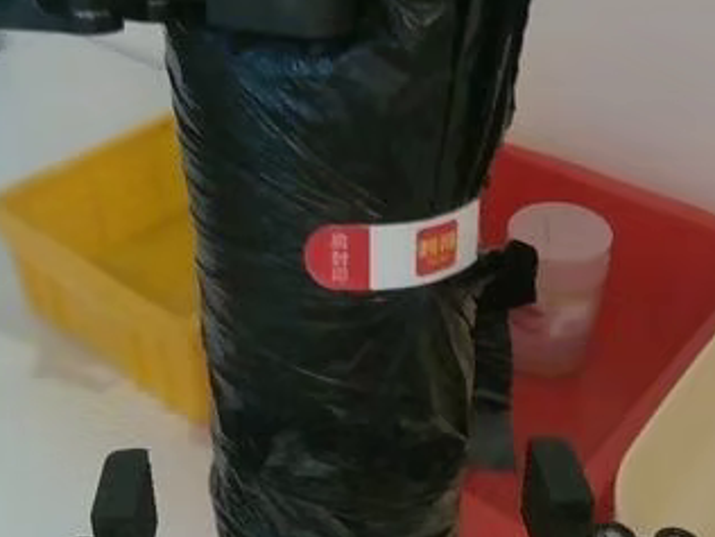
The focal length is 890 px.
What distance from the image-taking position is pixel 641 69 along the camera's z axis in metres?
0.518

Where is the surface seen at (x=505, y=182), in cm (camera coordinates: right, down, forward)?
(8.9, -5.2, 54.5)

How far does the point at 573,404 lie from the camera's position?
0.456 m

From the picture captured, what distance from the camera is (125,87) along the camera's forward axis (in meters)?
0.712

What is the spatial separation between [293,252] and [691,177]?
445 mm

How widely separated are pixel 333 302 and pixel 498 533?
211 mm

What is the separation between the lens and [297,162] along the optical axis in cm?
12.2

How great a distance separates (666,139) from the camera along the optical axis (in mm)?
526

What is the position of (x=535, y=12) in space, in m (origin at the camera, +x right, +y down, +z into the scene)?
(0.107, -0.156, 0.549)

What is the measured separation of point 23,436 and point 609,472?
0.282m

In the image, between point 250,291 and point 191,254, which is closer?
point 250,291

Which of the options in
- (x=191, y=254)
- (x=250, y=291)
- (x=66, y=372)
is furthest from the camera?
(x=191, y=254)

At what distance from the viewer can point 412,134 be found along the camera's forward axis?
120mm

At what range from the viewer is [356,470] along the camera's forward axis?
0.151m

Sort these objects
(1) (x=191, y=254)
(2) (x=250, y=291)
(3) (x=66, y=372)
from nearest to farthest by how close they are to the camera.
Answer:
1. (2) (x=250, y=291)
2. (3) (x=66, y=372)
3. (1) (x=191, y=254)

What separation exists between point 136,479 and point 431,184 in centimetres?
7.6

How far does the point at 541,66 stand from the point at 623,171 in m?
0.082

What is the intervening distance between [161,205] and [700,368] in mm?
355

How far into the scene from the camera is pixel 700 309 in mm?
492

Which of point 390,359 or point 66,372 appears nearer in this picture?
point 390,359

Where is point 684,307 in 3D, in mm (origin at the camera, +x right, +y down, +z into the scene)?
(178, 21, 496)

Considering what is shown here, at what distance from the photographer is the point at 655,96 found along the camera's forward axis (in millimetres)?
520
